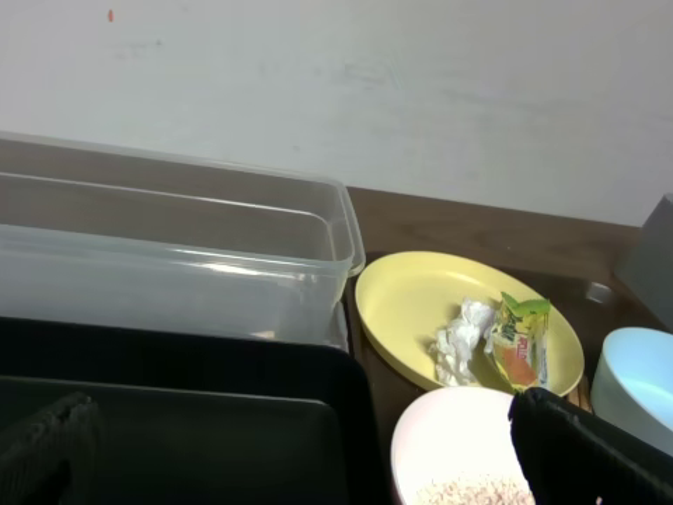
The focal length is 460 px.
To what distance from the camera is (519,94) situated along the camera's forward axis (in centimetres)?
57.7

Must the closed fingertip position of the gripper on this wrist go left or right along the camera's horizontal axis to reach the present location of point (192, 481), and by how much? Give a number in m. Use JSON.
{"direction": "left", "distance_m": 0.069}

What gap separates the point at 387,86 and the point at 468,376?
1.225ft

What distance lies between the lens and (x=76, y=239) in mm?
237

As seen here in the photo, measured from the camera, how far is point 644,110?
60.4cm

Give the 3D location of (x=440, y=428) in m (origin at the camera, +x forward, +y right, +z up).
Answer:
(0.259, 0.058, -0.099)

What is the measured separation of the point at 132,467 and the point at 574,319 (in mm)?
398

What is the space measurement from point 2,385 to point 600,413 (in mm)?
394

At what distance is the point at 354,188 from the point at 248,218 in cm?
26.2

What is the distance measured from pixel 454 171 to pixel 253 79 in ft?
0.946

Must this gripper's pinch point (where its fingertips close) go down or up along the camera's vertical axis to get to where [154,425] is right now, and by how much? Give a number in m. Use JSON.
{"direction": "down", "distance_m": 0.068}

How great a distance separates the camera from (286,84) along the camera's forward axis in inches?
21.38

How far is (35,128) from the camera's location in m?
0.539

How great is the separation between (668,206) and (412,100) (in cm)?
29.5

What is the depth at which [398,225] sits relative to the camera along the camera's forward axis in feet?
1.795

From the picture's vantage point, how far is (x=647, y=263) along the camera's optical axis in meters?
0.502

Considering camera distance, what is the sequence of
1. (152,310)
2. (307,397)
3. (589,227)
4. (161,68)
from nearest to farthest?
(152,310), (307,397), (161,68), (589,227)

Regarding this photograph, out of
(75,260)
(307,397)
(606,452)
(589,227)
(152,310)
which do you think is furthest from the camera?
(589,227)

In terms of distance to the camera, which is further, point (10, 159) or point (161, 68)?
point (161, 68)

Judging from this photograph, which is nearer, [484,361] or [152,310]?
[152,310]

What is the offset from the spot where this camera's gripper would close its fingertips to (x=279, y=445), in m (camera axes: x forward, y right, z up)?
(0.173, -0.026, -0.081)

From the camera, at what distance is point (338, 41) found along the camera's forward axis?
0.524m

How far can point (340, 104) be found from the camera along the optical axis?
56.1 cm

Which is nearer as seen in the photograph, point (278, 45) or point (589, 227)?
point (278, 45)

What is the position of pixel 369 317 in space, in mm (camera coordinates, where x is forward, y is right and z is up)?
(374, 26, -53)

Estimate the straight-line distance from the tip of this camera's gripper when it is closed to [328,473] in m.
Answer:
0.190

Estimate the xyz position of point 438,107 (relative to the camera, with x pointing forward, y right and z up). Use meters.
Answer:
(0.575, 0.125, 0.180)
